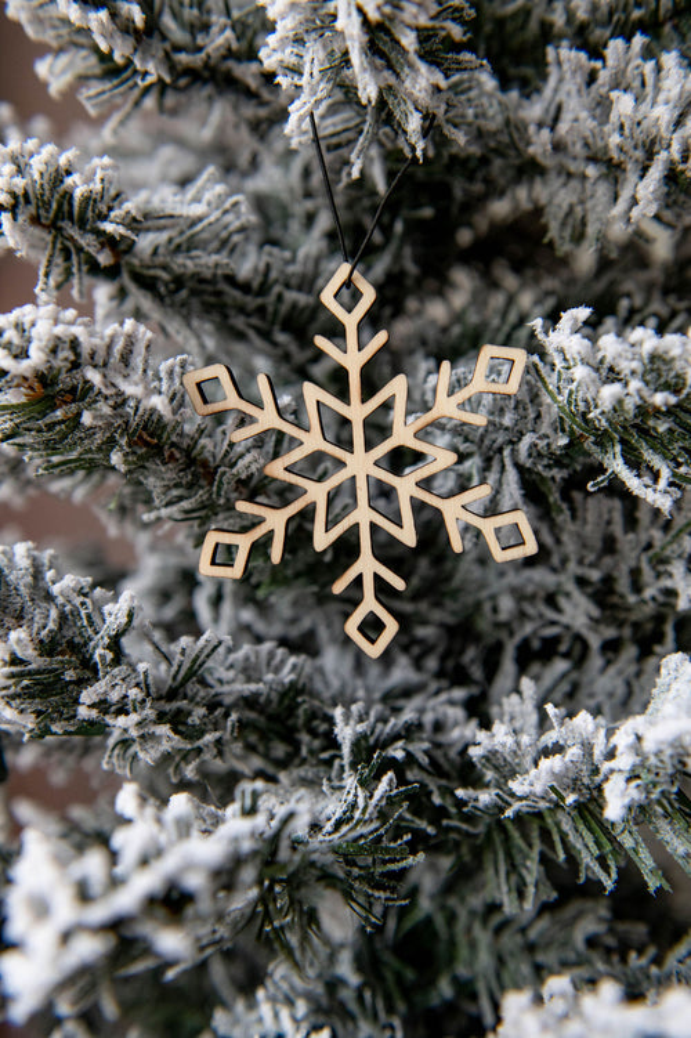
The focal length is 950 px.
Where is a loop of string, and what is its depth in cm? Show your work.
Pixel: (380, 203)
Edges: (346, 286), (430, 116)
Apparent size = sqrt((430 - 346)**2 + (286 - 116)**2) = 190 px
True size ~ 4.3 cm
Distance = focal length * true size / apparent size = 950 * 4.3 / 190 = 21.5 cm
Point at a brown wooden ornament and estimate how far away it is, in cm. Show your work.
Pixel: (360, 462)
Edges: (210, 365), (512, 559)
Apparent size = sqrt((512 - 210)**2 + (559 - 365)**2) = 359 px
True size ~ 8.0 cm
Distance = focal length * true size / apparent size = 950 * 8.0 / 359 = 21.2 cm
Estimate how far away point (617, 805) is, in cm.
17.5
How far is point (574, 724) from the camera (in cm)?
18.7
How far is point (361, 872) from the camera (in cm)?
19.5
